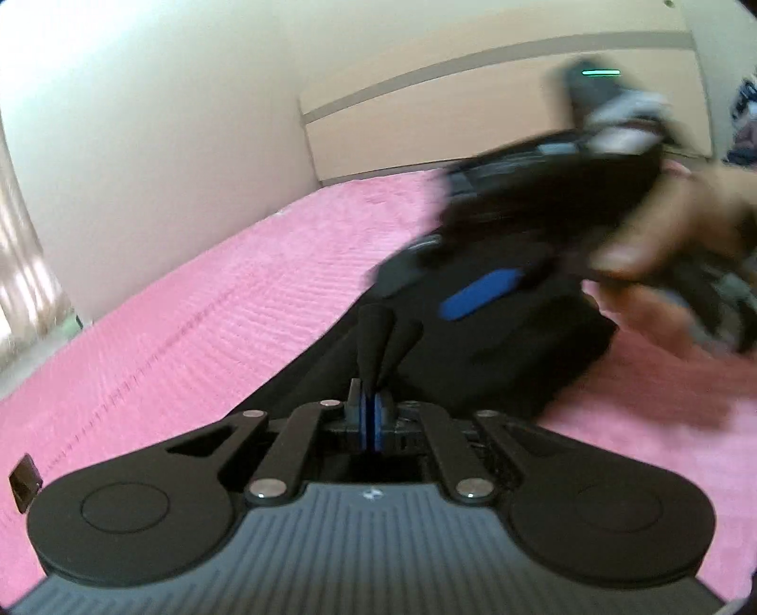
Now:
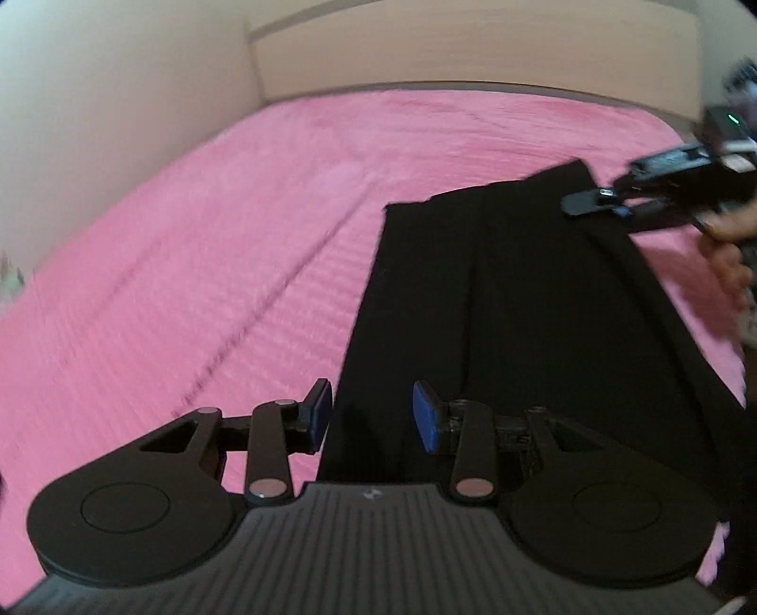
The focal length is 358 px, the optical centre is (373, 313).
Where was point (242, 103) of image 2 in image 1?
[294, 184]
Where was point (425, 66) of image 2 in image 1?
[465, 148]
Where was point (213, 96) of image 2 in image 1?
[268, 173]
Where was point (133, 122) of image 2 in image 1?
[193, 187]
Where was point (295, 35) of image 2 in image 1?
[345, 119]
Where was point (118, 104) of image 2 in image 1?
[179, 167]
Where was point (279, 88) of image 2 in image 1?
[329, 171]
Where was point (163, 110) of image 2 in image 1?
[221, 180]
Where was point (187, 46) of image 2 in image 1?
[245, 121]
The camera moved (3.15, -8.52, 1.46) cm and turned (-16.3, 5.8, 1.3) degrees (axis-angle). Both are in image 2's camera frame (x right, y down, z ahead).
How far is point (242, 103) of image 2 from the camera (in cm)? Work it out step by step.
In image 1: (294, 184)
Lens distortion: too large to triangulate
Depth ≈ 116.6 cm
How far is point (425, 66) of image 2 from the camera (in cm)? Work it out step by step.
In image 1: (465, 148)
Lens distortion: too large to triangulate
Depth ≈ 83.5 cm
